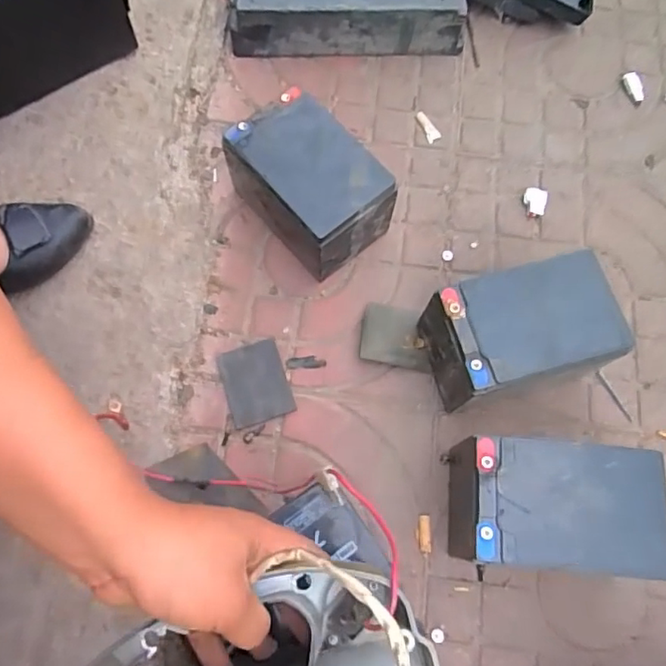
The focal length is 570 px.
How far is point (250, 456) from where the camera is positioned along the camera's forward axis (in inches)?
21.43

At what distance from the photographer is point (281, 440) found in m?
0.551

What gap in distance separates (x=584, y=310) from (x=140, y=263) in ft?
1.364

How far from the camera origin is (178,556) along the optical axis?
0.947ft

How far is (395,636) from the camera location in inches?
9.76

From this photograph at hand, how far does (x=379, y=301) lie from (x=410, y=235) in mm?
88

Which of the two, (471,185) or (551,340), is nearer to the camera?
(551,340)

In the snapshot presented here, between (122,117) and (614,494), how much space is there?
0.591m

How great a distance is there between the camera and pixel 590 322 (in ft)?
1.572

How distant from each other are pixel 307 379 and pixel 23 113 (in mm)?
412

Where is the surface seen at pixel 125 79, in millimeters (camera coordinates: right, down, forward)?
(-228, -278, 625)

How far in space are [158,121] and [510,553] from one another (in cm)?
54.0

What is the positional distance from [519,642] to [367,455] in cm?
20.4

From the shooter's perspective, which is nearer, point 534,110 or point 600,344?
point 600,344

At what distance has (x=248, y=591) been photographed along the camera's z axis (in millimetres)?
307

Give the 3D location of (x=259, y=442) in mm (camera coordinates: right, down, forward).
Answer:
(-70, 104, 548)

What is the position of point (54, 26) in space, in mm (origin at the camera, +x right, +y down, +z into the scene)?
(-295, -325, 602)

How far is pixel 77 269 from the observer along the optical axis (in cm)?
55.2

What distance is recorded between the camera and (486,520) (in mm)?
439

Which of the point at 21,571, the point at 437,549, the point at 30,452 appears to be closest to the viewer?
the point at 30,452

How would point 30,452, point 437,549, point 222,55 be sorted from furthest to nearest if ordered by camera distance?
point 222,55, point 437,549, point 30,452

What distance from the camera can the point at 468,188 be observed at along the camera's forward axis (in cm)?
64.5

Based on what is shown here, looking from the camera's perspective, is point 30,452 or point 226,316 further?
point 226,316
